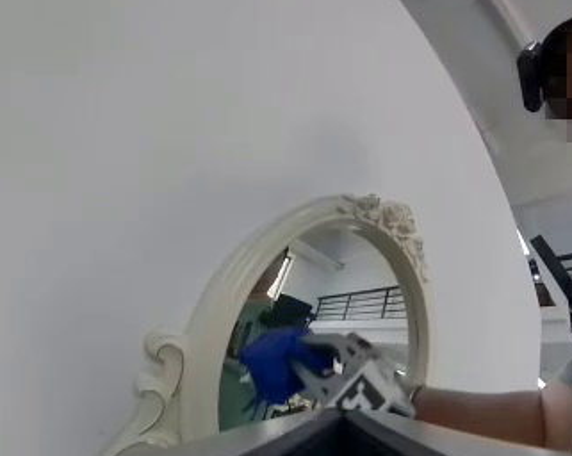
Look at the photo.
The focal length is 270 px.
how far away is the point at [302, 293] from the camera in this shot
46.4 centimeters.
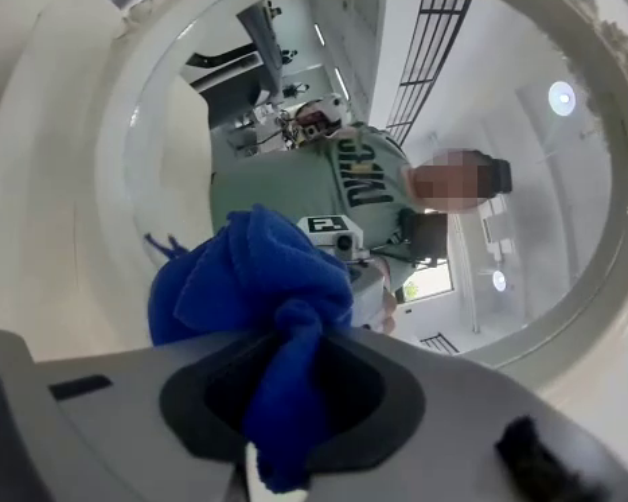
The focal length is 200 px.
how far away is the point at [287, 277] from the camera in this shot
10.1 centimeters.
